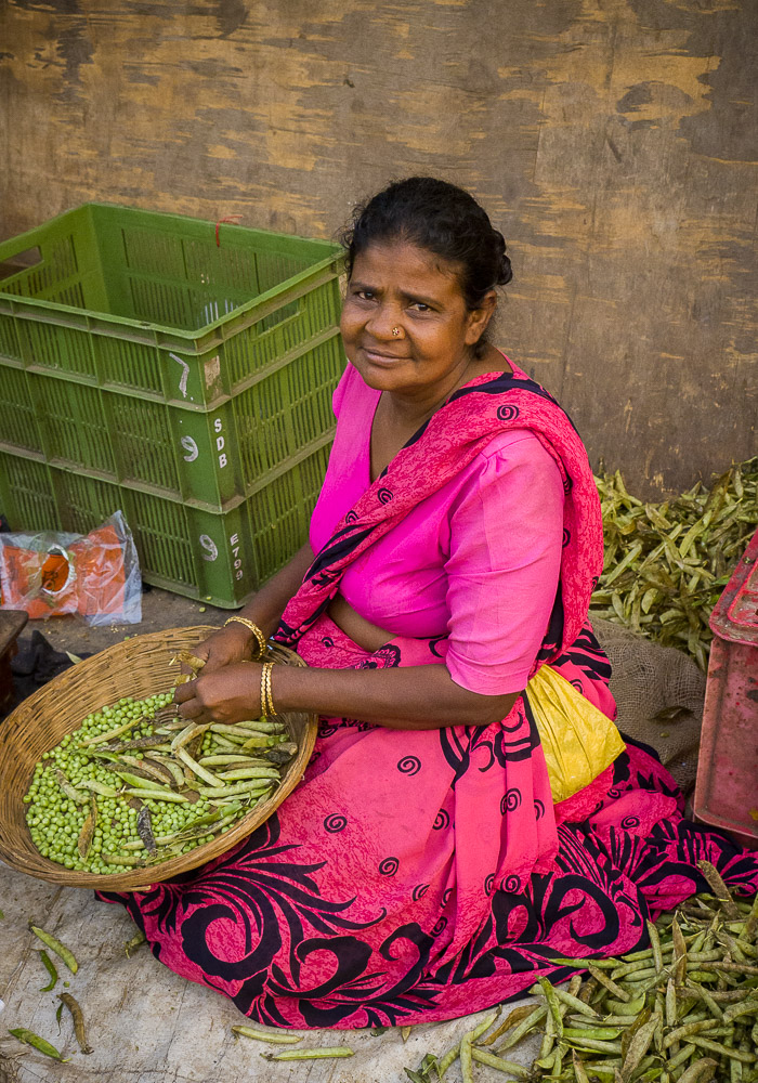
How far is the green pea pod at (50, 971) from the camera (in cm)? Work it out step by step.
Endpoints: (43, 949), (46, 991)
Physical span ≈ 10.5 cm
Span in pixels = √((46 - 43)² + (991 - 949)²) = 42 px
Focal length ≈ 1010 px
Distance = focal length × physical span / span in pixels = 1010 × 10.5 / 42 = 252.5 cm
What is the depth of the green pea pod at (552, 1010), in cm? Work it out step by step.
Endpoints: (543, 976), (561, 1036)
Physical span ≈ 14.1 cm
Span in pixels = √((561 - 543)² + (1036 - 976)²) = 63 px
Distance = focal length × physical span / span in pixels = 1010 × 14.1 / 63 = 226.0 cm
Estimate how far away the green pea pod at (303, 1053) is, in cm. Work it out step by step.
Endpoints: (263, 1055), (353, 1051)
Physical span ≈ 20.7 cm
Span in pixels = √((353 - 263)² + (1055 - 1051)²) = 90 px
Distance = focal length × physical span / span in pixels = 1010 × 20.7 / 90 = 232.3 cm
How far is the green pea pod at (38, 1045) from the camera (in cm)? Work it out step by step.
Endpoints: (9, 1029), (67, 1060)
Physical span ≈ 15.2 cm
Span in pixels = √((67 - 9)² + (1060 - 1029)²) = 66 px
Distance = focal length × physical span / span in pixels = 1010 × 15.2 / 66 = 232.6 cm
